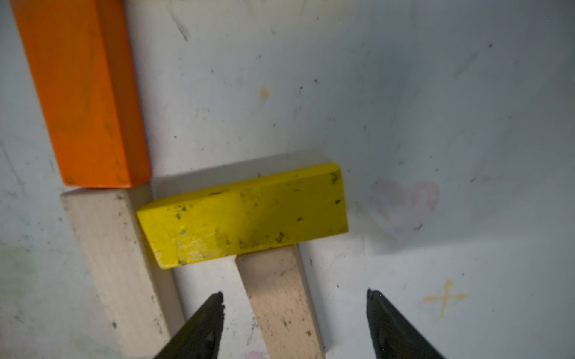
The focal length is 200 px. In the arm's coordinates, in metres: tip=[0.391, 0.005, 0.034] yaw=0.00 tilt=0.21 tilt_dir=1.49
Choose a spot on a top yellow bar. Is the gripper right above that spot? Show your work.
Top yellow bar: pixel (282, 210)
Spot straight below the gripper: (291, 289)
Offset right in the picture ≈ -0.004 m
Offset up in the picture ≈ 0.040 m
Picture right, in the arm's axes = (cos(yaw), sin(yaw)) = (cos(0.00), sin(0.00)) = (1.000, 0.000)
Picture up, in the arm's axes = (-sin(yaw), cos(yaw)) = (0.000, 1.000)
Move = offset right · picture right + offset up · picture up = -0.004 · (1.000, 0.000) + 0.040 · (0.000, 1.000) = (-0.004, 0.040) m
Goal = tip + move = (0.391, 0.005) + (-0.004, 0.040) = (0.387, 0.045) m
Length of the move = √((-0.004)² + 0.040²) = 0.040 m
Lined up (within 0.02 m)? 0.040 ≥ 0.02, so no
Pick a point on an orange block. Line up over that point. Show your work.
Orange block: pixel (72, 33)
Spot straight below the gripper: (291, 289)
Offset right in the picture ≈ -0.075 m
Offset up in the picture ≈ 0.102 m
Picture right, in the arm's axes = (cos(yaw), sin(yaw)) = (cos(0.00), sin(0.00)) = (1.000, 0.000)
Picture up, in the arm's axes = (-sin(yaw), cos(yaw)) = (0.000, 1.000)
Move = offset right · picture right + offset up · picture up = -0.075 · (1.000, 0.000) + 0.102 · (0.000, 1.000) = (-0.075, 0.102) m
Goal = tip + move = (0.391, 0.005) + (-0.075, 0.102) = (0.316, 0.107) m
Length of the move = √((-0.075)² + 0.102²) = 0.127 m
Lined up before moving (within 0.02 m)? 0.127 ≥ 0.02, so no
